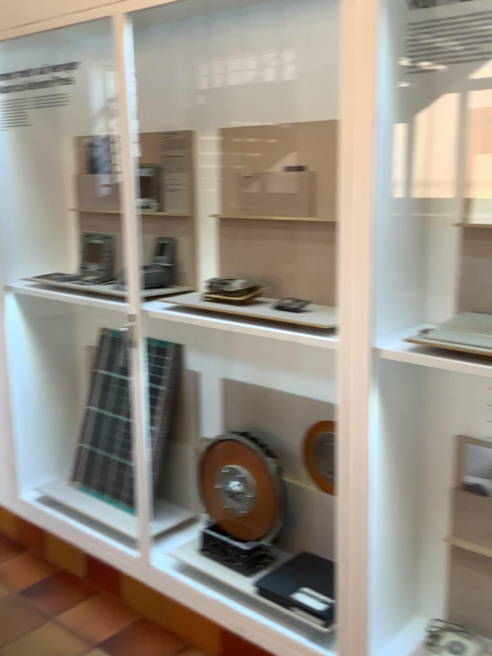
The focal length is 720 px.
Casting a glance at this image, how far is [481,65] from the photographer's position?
75.7 inches

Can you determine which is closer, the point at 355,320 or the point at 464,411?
the point at 355,320

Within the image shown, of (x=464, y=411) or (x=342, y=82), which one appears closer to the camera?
(x=342, y=82)

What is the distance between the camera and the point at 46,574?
2972 mm

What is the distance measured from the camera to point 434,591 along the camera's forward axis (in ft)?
7.53

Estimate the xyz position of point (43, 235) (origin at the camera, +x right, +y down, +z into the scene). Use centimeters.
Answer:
(-92, -42, 323)

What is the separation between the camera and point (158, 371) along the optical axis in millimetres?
2895

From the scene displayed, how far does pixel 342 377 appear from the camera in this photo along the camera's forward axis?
1.91 metres

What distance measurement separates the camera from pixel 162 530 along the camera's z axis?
9.43ft

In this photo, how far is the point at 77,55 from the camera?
2.97m

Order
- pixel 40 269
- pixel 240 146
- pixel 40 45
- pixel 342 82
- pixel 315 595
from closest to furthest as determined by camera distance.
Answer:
pixel 342 82
pixel 315 595
pixel 240 146
pixel 40 45
pixel 40 269

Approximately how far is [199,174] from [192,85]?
321mm

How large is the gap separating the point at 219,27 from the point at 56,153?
1.04 m

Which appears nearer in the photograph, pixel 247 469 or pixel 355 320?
pixel 355 320

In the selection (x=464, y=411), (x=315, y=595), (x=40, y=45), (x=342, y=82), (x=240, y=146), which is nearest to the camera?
(x=342, y=82)

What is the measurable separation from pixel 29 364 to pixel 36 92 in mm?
1211

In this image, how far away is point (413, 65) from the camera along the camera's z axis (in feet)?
6.63

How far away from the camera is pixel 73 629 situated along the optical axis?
263cm

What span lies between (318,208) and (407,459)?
83cm

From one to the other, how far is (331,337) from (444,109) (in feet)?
2.36

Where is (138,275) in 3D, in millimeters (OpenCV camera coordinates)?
(-424, -205, 2829)

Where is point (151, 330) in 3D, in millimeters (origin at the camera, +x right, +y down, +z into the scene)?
(-340, 8, 2605)

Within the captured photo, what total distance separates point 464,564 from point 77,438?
1752mm
